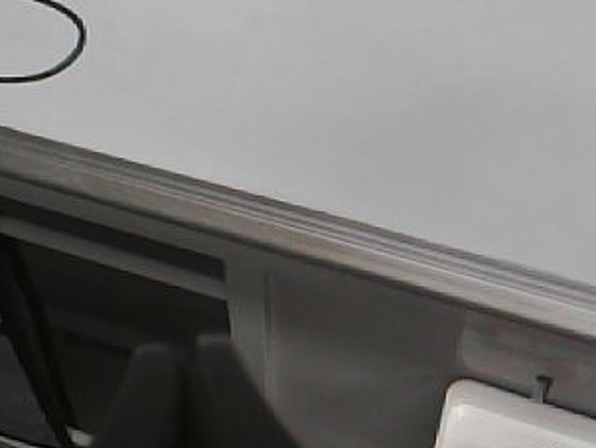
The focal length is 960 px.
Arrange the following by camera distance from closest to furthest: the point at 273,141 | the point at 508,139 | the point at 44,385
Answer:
the point at 508,139 → the point at 273,141 → the point at 44,385

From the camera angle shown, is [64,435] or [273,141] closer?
[273,141]

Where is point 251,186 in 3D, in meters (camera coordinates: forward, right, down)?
(0.363, -0.017, -0.014)

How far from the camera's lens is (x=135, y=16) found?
0.354 m

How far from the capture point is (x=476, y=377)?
0.472 metres

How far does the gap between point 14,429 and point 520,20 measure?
0.536m

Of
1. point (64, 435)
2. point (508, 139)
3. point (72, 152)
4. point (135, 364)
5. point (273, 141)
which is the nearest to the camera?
point (135, 364)

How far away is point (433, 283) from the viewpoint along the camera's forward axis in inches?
13.88

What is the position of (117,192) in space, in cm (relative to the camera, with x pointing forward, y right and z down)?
(37.4, -7.1, -1.2)

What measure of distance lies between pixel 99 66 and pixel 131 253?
5.70 inches

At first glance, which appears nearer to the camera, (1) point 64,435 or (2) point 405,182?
(2) point 405,182

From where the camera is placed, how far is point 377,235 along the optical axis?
0.356 meters

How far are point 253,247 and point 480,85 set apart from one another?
0.103 meters

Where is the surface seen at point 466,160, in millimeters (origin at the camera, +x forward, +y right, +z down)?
(339, 57, -22)

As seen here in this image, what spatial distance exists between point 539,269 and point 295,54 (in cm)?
11.2

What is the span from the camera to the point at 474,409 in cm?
46.9

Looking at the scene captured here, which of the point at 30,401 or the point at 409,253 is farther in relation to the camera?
the point at 30,401

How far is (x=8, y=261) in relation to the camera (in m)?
0.532

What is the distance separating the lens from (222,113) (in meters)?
0.357

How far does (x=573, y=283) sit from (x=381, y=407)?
19.9cm

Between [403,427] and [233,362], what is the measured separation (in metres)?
0.434

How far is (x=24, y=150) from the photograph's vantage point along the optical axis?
0.383 metres

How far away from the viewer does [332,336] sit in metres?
0.477
